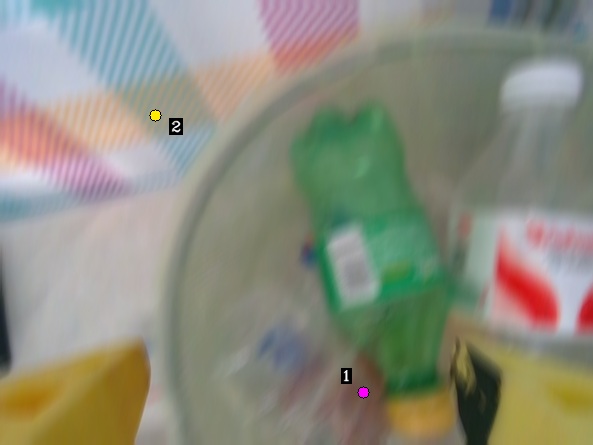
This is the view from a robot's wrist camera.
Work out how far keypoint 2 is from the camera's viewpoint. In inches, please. The image puts keypoint 2 at a depth of 16.6 in.
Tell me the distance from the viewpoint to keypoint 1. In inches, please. The distance between the lens and keypoint 1 is 6.8 in.
